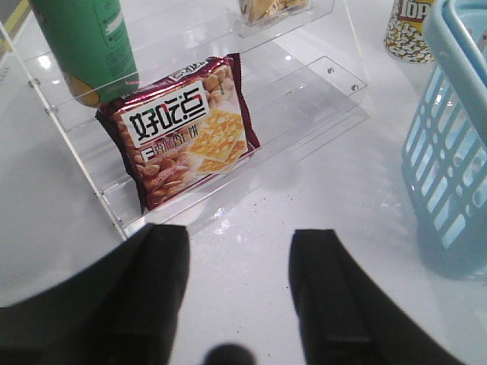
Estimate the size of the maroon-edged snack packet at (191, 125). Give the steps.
Real size ≈ 13.5 cm
Opposite edges: (122, 159), (244, 100)
Size in the image = √((244 − 122)² + (159 − 100)²) = 136 px
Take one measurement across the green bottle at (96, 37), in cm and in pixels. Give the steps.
Real size ≈ 6.3 cm
Opposite edges: (56, 56), (125, 25)
Size in the image = √((125 − 56)² + (56 − 25)²) = 76 px
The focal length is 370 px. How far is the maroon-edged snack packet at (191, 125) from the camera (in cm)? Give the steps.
Distance from the camera = focal length × real size / size in the image = 370 × 13.5 / 136 = 36.7 cm
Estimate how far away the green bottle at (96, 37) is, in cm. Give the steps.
Distance from the camera = focal length × real size / size in the image = 370 × 6.3 / 76 = 30.7 cm
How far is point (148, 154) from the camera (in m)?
0.343
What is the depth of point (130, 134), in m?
0.325
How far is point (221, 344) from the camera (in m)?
0.319
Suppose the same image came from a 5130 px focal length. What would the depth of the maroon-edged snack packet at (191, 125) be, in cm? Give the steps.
Distance from the camera = focal length × real size / size in the image = 5130 × 13.5 / 136 = 509.2 cm
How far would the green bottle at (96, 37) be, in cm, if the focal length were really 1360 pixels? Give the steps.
Distance from the camera = focal length × real size / size in the image = 1360 × 6.3 / 76 = 112.7 cm
